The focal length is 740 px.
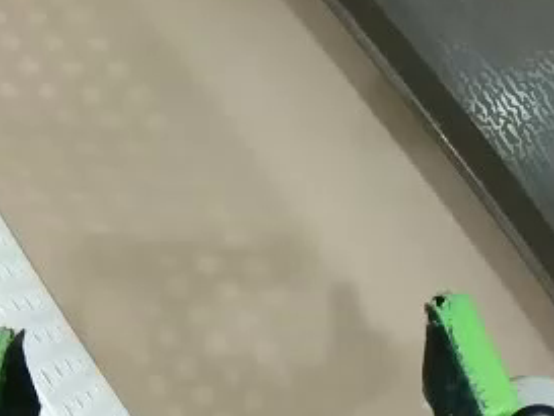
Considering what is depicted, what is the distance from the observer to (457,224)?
25.1cm

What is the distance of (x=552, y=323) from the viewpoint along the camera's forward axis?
25.0cm

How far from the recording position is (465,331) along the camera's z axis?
0.129 meters

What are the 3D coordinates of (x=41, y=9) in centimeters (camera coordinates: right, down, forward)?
(-8.7, -7.3, 25.6)

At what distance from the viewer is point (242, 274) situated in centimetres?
25.3

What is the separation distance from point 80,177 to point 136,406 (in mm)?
85

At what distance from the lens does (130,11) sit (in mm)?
255

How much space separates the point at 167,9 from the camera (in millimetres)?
254

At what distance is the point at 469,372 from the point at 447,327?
0.045ft

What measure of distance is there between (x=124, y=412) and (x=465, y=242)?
13.3cm

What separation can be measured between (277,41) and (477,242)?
9.9 centimetres

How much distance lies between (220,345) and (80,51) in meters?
0.117

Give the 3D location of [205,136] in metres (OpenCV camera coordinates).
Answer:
(-0.025, -0.025, 0.254)

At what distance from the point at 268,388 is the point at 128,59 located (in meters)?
0.126

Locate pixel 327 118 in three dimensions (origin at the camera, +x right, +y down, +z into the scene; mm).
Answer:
(18, -31, 253)

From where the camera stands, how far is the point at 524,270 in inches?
9.87

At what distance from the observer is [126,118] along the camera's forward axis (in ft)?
0.835

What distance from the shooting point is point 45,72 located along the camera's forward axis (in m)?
0.255
